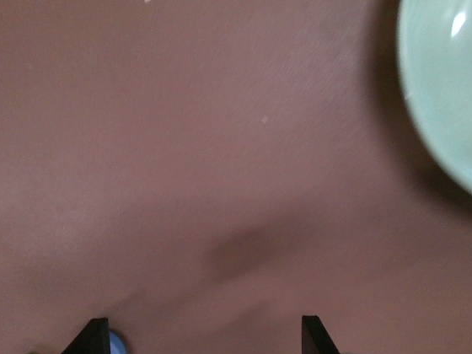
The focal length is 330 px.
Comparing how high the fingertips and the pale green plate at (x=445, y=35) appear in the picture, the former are lower.
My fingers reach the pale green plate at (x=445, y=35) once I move 13.0 centimeters right, 14.9 centimeters up and 2.8 centimeters forward.
